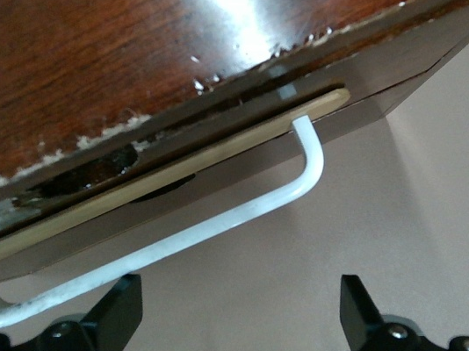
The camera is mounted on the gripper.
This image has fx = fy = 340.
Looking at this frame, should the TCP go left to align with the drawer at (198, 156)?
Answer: yes
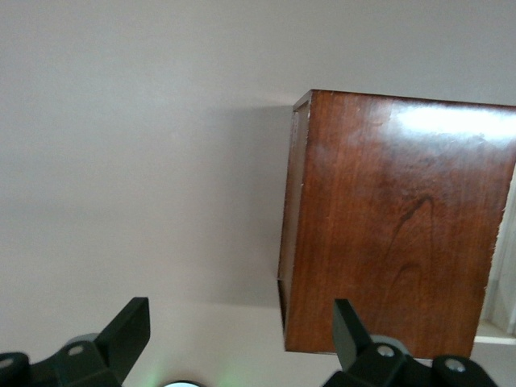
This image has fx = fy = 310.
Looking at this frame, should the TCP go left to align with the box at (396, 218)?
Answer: no
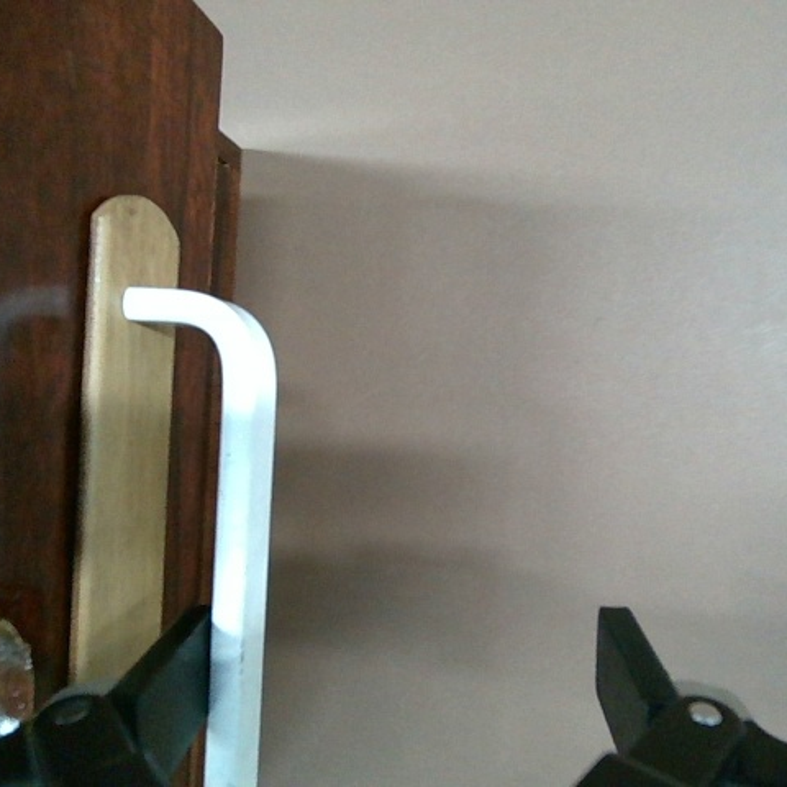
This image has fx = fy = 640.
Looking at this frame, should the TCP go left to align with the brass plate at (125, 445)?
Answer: yes
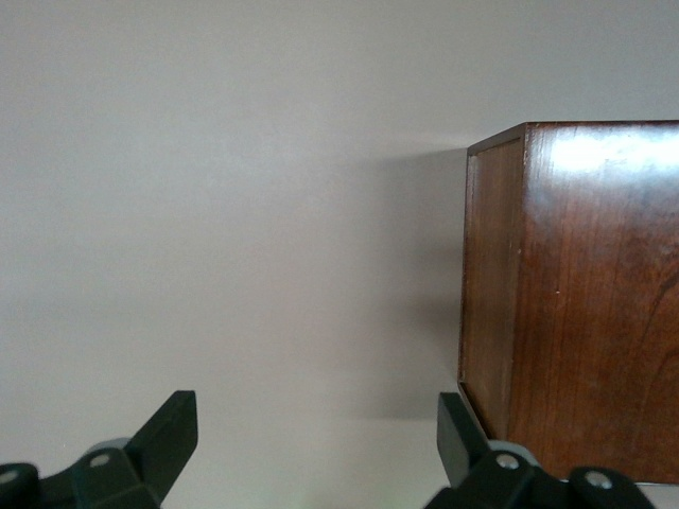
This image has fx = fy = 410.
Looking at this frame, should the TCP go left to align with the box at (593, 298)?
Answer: no
